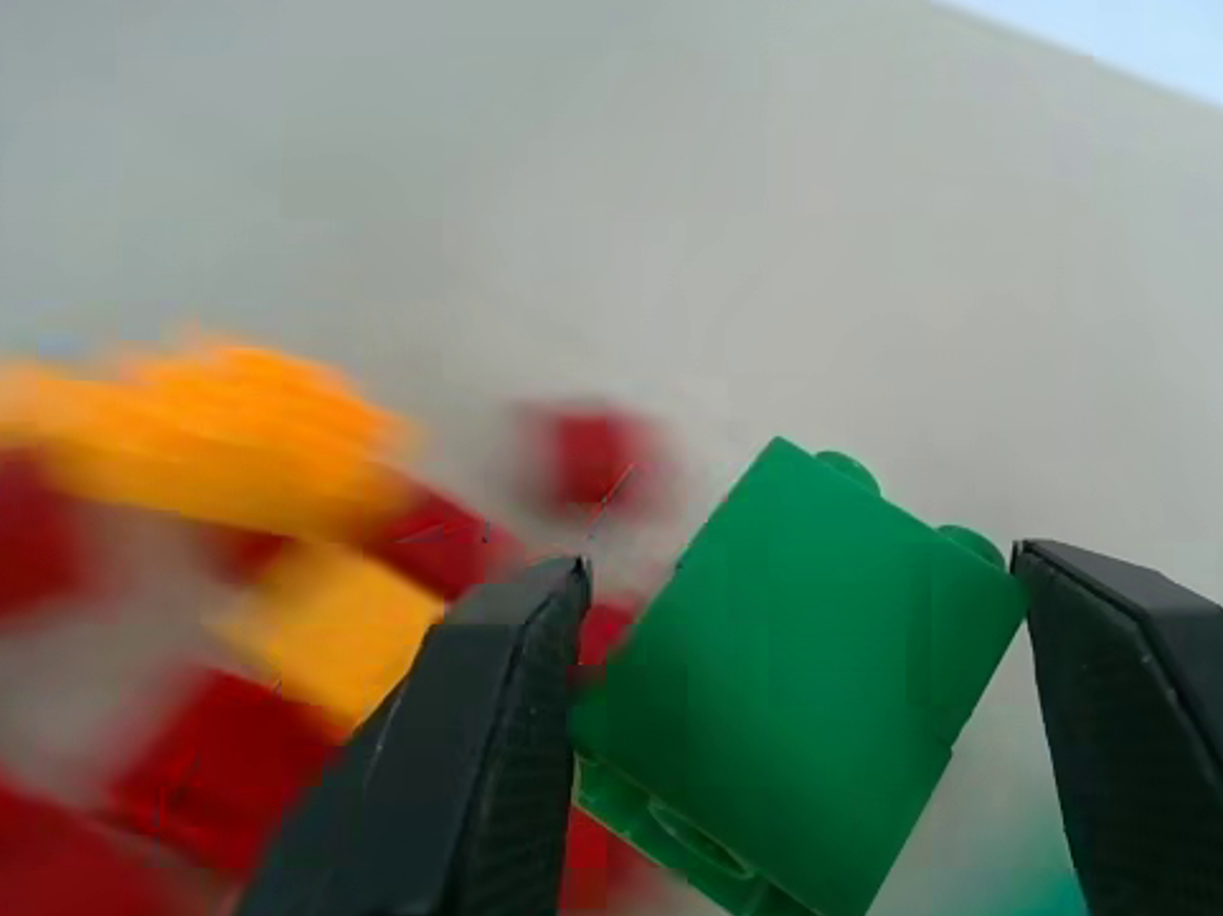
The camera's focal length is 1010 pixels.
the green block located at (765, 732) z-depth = 9.2 centimeters
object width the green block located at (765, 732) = 3.2 centimeters
